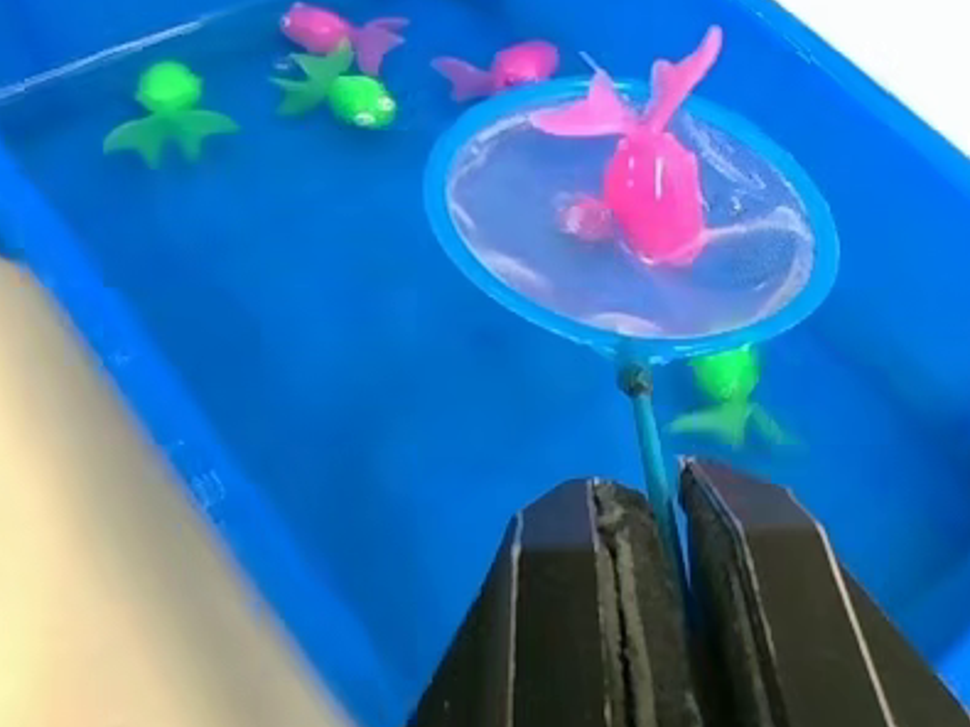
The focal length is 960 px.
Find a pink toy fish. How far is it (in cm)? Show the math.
Location: (320, 30)
Opposite edges: (284, 31), (391, 47)
Apparent span = √((391 − 284)² + (47 − 31)²) = 108 px
True span ≈ 3.2 cm
Depth = focal length × true span / apparent span = 960 × 3.2 / 108 = 28.4 cm
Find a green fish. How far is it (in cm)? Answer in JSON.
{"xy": [359, 99], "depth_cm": 27.0}
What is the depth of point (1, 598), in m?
0.210
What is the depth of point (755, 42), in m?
0.246
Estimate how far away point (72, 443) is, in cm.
22.9
